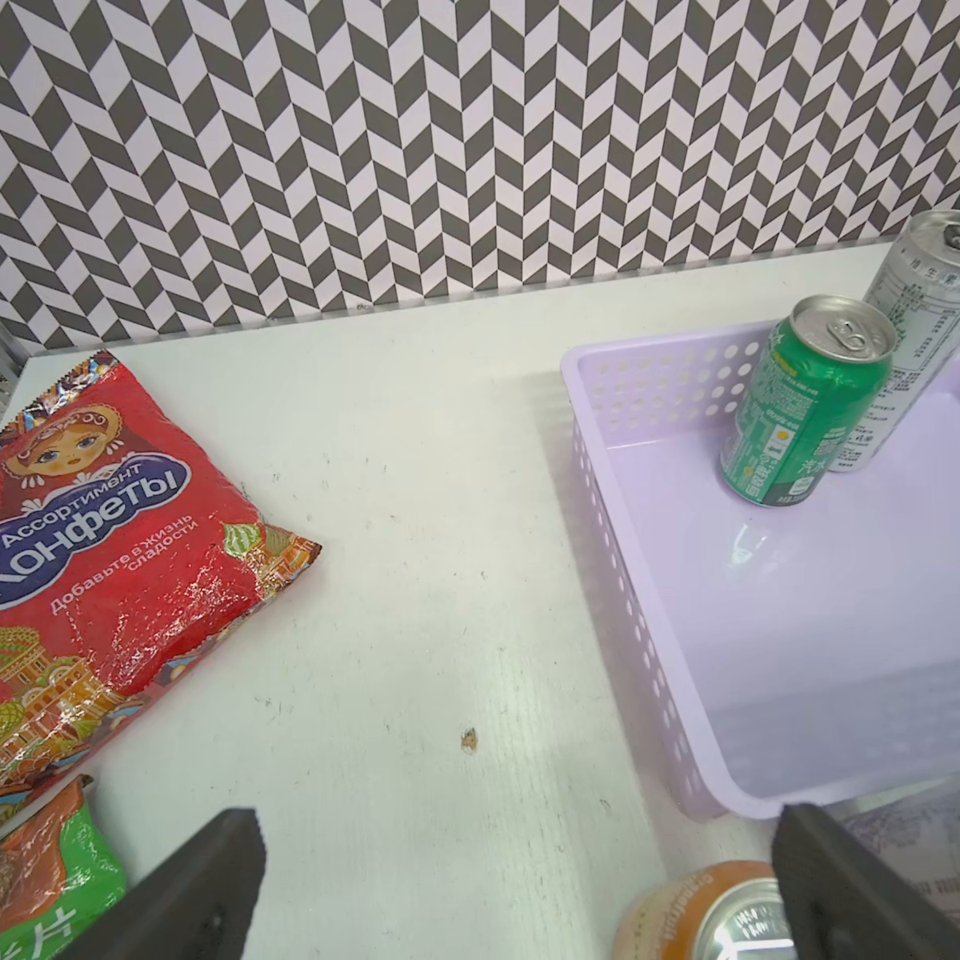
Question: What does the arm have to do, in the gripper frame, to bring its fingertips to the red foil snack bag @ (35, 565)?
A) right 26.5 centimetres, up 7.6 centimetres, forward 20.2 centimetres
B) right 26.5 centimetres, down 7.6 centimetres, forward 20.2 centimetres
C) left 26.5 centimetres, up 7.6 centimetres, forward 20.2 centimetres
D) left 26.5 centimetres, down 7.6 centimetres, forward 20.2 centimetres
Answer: D) left 26.5 centimetres, down 7.6 centimetres, forward 20.2 centimetres

